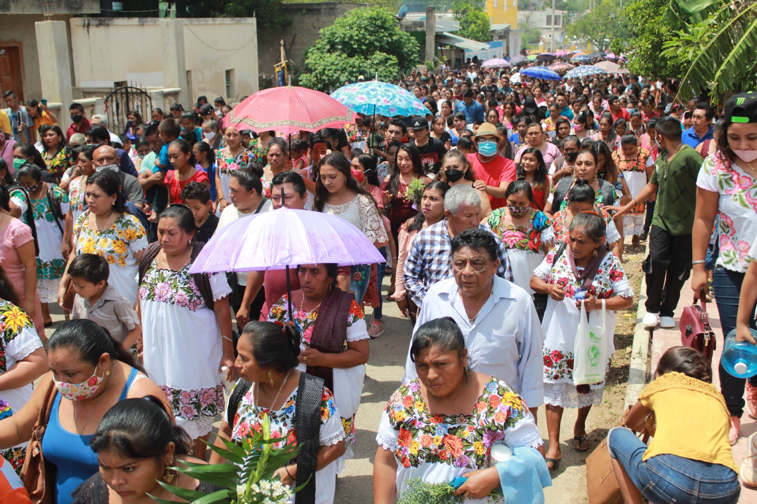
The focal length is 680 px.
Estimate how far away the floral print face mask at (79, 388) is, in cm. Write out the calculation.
Endpoints: (54, 383), (103, 378)
True span ≈ 23.3 cm
Span in the image = √((103 - 54)² + (383 - 378)²) = 49 px
Distance = focal length · true span / span in the image = 680 · 23.3 / 49 = 323.3 cm
